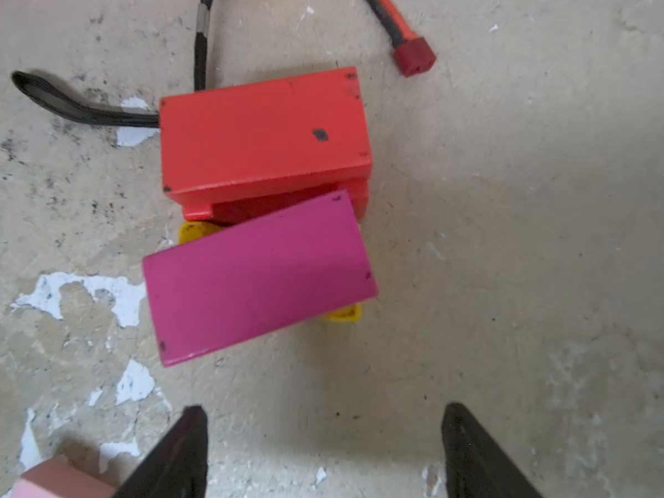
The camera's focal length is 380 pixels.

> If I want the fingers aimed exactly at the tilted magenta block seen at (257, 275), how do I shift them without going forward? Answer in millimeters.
16 mm to the left and 29 mm up should do it.
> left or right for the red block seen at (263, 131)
Pretty sure it's left.
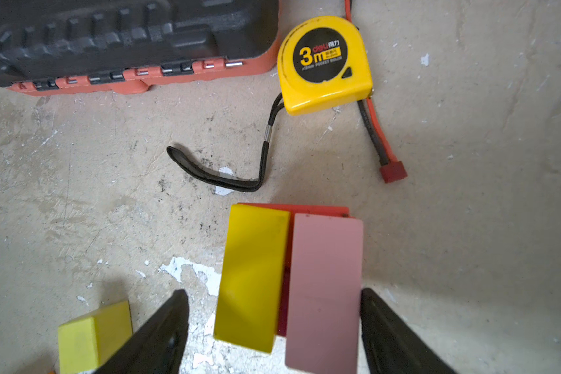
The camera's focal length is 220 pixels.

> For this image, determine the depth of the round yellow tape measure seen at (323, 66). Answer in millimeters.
Approximately 143 mm.
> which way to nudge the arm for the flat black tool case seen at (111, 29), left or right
The flat black tool case seen at (111, 29)? left.
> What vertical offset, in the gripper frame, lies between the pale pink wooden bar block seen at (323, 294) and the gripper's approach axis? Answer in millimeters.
Around 4 mm up, I think.
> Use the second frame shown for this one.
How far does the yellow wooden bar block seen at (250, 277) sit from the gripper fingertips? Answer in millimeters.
It's 13 mm.
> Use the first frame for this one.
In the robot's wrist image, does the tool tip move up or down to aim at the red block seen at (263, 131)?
In the picture, up.
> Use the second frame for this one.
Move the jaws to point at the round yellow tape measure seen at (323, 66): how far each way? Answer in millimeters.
35 mm to the right and 82 mm up, then it's aligned.
